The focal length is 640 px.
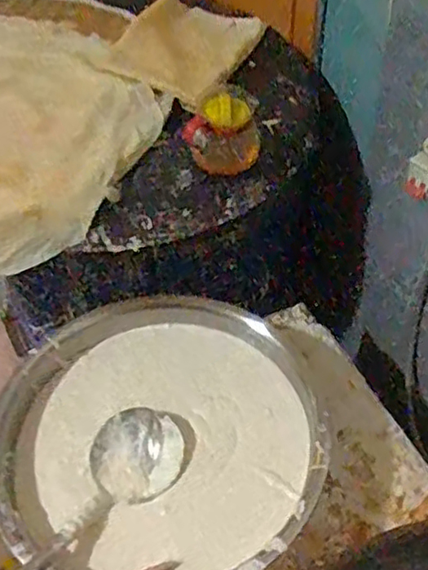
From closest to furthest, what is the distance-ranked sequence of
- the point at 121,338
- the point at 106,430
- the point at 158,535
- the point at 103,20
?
the point at 158,535 → the point at 106,430 → the point at 121,338 → the point at 103,20

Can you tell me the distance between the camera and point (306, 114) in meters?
0.945

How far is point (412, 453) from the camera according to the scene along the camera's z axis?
0.870 meters

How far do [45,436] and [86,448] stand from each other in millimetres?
51

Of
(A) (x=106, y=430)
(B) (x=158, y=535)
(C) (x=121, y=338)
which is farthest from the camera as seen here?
(C) (x=121, y=338)

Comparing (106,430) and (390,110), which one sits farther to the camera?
(390,110)

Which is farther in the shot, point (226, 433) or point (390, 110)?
point (390, 110)

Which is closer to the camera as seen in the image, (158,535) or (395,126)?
(158,535)

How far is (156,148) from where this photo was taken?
2.963ft

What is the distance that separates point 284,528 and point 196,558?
10.0 centimetres

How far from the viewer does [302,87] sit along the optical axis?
3.033 feet

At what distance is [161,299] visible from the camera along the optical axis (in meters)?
0.896

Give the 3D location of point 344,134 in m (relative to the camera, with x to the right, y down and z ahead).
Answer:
(0.205, -0.237, 0.984)

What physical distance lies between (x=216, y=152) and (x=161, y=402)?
1.121 feet

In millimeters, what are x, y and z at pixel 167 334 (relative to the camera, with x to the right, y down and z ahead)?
(-61, 67, 880)

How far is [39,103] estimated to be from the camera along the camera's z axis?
0.943 m

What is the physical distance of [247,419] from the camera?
800 millimetres

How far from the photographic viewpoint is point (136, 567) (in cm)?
70.0

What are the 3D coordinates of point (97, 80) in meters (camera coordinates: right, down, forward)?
(-0.171, -0.305, 0.975)

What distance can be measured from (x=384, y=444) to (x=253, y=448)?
0.703 feet

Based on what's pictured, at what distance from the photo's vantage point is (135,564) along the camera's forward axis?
0.701 m

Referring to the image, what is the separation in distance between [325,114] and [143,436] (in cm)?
53.5

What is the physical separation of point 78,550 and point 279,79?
665 mm
